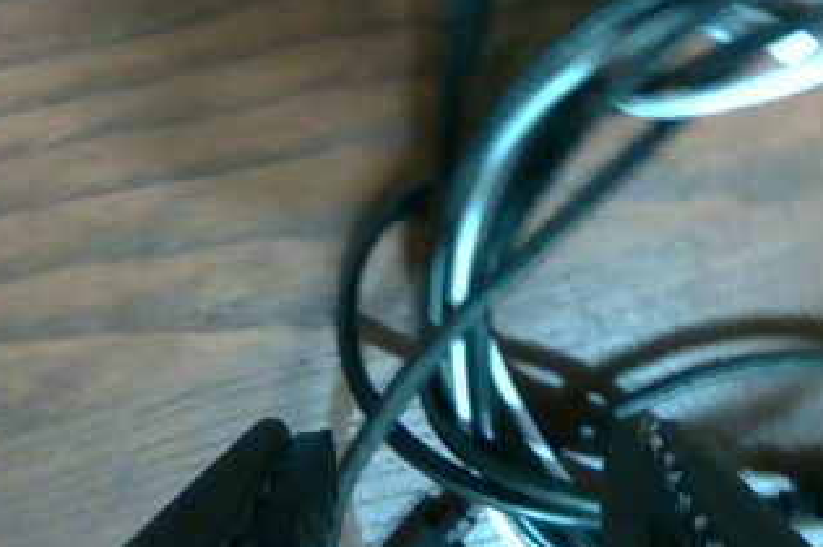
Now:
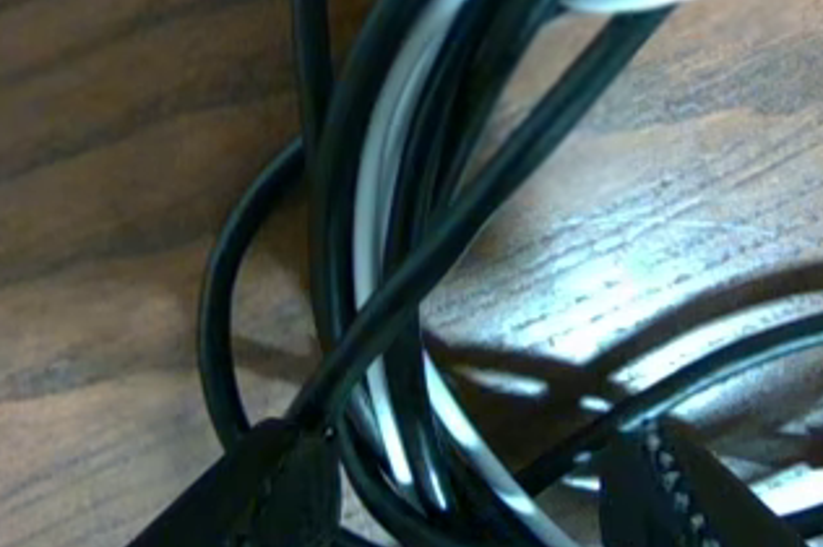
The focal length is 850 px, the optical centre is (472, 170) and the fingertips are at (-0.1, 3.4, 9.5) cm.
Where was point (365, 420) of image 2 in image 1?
[445, 377]
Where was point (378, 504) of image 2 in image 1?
[446, 433]
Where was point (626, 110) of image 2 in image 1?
[650, 188]
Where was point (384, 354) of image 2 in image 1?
[463, 336]
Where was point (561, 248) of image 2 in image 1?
[591, 280]
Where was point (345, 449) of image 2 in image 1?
[426, 397]
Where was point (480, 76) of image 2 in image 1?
[558, 149]
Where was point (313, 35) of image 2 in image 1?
[450, 106]
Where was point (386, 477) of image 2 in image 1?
[454, 417]
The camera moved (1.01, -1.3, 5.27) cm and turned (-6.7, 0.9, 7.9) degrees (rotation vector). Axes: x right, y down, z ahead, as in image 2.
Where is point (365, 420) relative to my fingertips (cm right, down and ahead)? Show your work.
Match in image 1: (445, 377)
Lens distortion: small
With the camera's turn undone = (445, 377) rotated by (6.7, -0.9, -7.9) degrees = (454, 277)
Shift in y = 277 − 420 = -143 px
Pixels from centre = 277 − 170 = 107 px
Depth = (focal length × move down − pixels from centre × move ahead) / shift = (850 × (-1.3) − 107 × 5.27) / (-143) = (-1105 − 563.89) / (-143) = -1668.89 / (-143) = 11.7 cm
Right of the camera = (x − centre x) × depth / focal length = (365 − 472) × 11.7 / 850 = -1.5 cm
Down from the camera = (y − centre y) × depth / focal length = (420 − 170) × 11.7 / 850 = 3.4 cm
From the fingertips = (right, down, depth) − fingertips = (-1.5, 3.4, 11.7) − (-0.1, 3.4, 9.5) = (-1.4, 0.0, 2.2) cm
Between the fingers? no
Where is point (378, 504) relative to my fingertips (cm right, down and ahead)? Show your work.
Match in image 1: (446, 433)
Lens distortion: small
With the camera's turn undone = (446, 433) rotated by (6.7, -0.9, -7.9) degrees = (462, 330)
Shift in y = 330 − 504 = -174 px
Pixels from centre = 330 − 170 = 160 px
Depth = (focal length × move down − pixels from centre × move ahead) / shift = (850 × (-1.3) − 160 × 5.27) / (-174) = (-1105 − 843.2) / (-174) = -1948.2 / (-174) = 11.2 cm
Right of the camera = (x − centre x) × depth / focal length = (378 − 472) × 11.2 / 850 = -1.2 cm
Down from the camera = (y − centre y) × depth / focal length = (504 − 170) × 11.2 / 850 = 4.4 cm
From the fingertips = (right, down, depth) − fingertips = (-1.2, 4.4, 11.2) − (-0.1, 3.4, 9.5) = (-1.1, 1.0, 1.7) cm
Between the fingers? maybe
